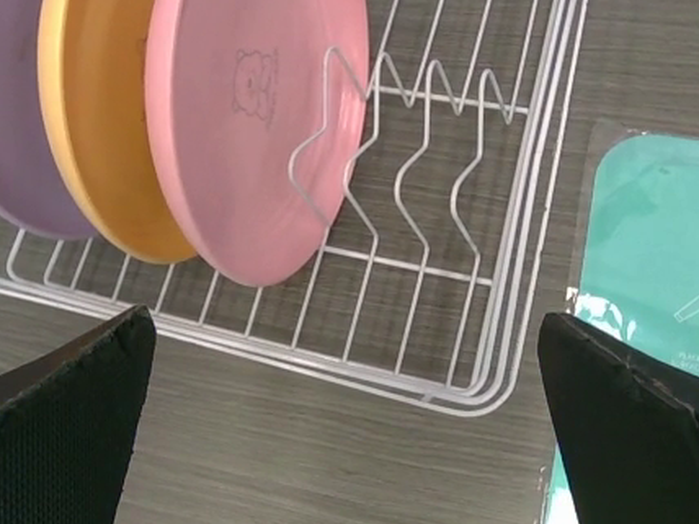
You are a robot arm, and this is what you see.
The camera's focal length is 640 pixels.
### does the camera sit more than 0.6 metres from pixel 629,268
Nope.

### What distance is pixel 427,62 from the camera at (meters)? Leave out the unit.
0.428

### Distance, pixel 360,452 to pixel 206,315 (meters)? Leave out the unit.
0.127

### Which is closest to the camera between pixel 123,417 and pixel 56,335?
pixel 123,417

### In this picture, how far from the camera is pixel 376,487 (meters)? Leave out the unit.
0.358

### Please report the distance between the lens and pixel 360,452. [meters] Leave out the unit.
0.364

